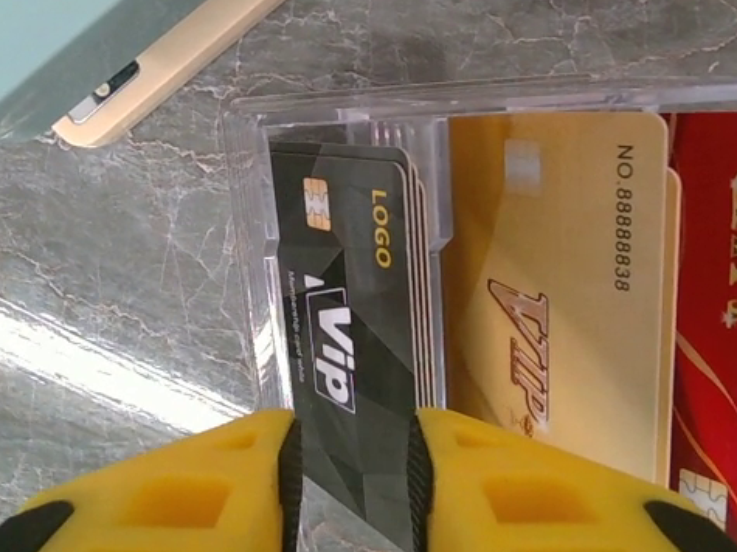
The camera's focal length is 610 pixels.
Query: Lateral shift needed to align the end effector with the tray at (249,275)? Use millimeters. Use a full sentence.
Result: To be in line with the tray at (249,275), the fingertips should slide 29mm left.
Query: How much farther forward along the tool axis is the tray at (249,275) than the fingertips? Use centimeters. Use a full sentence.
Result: The forward distance from the fingertips along the tool axis to the tray at (249,275) is 7.2cm.
